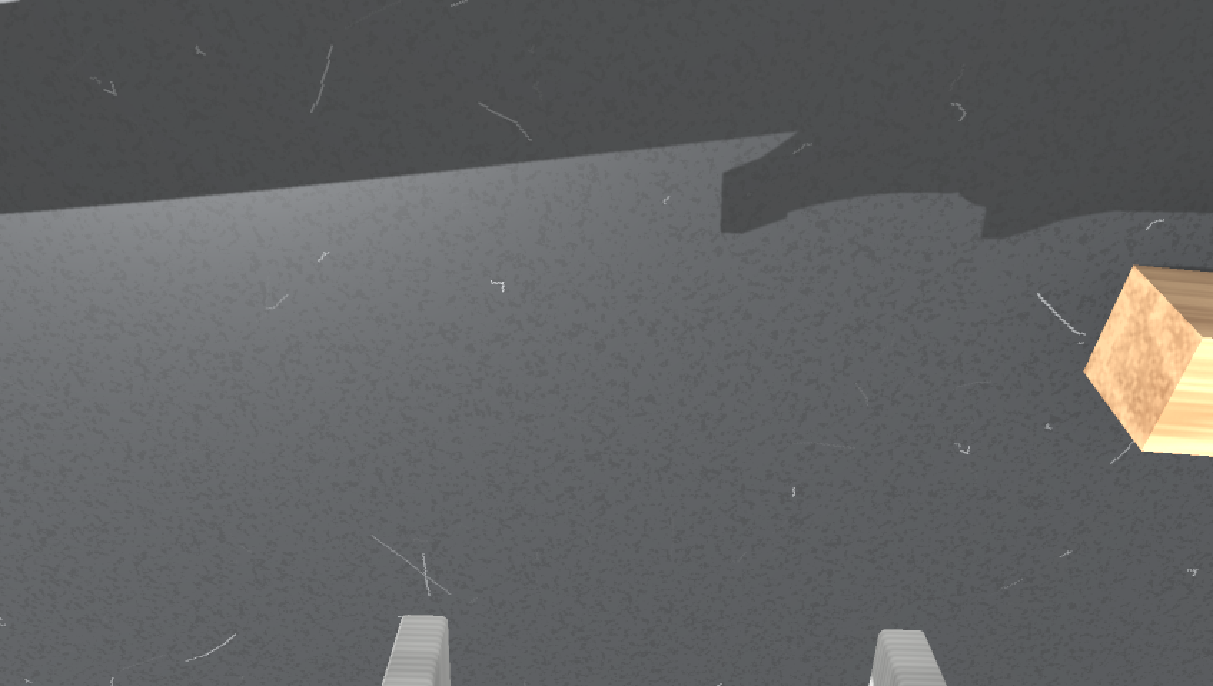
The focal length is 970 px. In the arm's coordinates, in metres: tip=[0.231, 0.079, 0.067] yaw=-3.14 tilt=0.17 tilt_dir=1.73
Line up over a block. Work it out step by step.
Block: at (1160, 360)
Going straight down, the gripper lands at: (625, 202)
Offset right in the picture ≈ 0.140 m
Offset up in the picture ≈ -0.029 m
Picture right, in the arm's axes = (cos(yaw), sin(yaw)) = (cos(-3.14), sin(-3.14)) = (-1.000, -0.002)
Picture up, in the arm's axes = (-sin(yaw), cos(yaw)) = (0.002, -1.000)
Move = offset right × picture right + offset up × picture up = 0.140 × (-1.000, -0.002) + (-0.029) × (0.002, -1.000) = (-0.140, 0.029) m
Target = tip + move = (0.231, 0.079) + (-0.140, 0.029) = (0.091, 0.108) m
Length of the move = √((-0.140)² + 0.029²) = 0.143 m
Lined up to begin with (within 0.02 m)? 0.143 ≥ 0.02, so no
